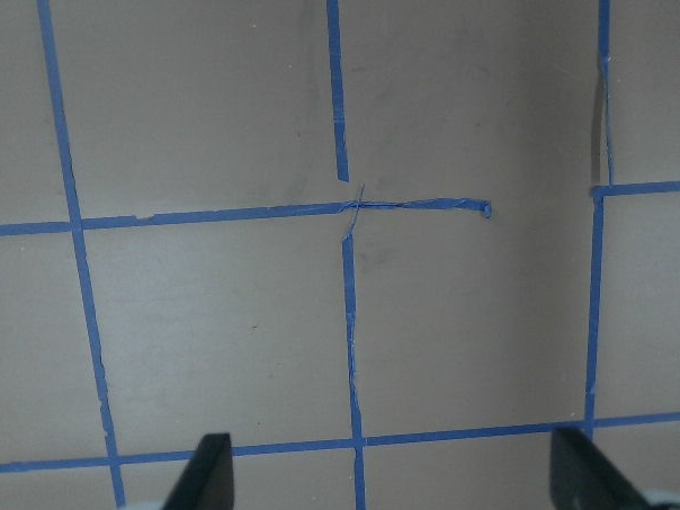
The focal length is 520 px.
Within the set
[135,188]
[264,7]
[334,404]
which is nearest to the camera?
[264,7]

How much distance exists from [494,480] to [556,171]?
32.2 cm

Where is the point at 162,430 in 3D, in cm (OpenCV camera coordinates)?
(-17.6, 17.5, 52.2)

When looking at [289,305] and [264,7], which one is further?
[289,305]

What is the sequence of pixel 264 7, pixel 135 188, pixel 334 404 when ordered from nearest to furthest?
pixel 264 7 < pixel 135 188 < pixel 334 404

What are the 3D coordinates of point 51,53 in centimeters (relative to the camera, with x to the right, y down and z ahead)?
(-24.4, -17.1, 44.4)

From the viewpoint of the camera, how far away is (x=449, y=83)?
1.504 feet

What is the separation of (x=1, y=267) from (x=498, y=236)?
46.0 cm

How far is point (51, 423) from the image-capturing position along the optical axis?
51.7 cm

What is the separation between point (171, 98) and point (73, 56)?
8.7cm

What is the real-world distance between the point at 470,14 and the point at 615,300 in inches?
11.90

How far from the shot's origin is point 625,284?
1.650 feet

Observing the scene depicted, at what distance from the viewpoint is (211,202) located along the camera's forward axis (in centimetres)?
47.5

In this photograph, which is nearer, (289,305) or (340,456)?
(289,305)

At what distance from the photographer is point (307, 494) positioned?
1.779ft

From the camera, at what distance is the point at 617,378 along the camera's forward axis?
52.4cm

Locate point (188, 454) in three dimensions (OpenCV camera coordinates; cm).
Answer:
(-15.2, 20.1, 52.8)

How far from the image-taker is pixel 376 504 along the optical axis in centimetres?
54.7

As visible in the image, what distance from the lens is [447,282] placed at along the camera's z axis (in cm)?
49.7

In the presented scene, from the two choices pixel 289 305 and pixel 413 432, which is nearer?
pixel 289 305

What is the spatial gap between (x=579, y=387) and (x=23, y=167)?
56.6 cm

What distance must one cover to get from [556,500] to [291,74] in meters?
0.40

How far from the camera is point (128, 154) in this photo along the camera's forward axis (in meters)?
0.46
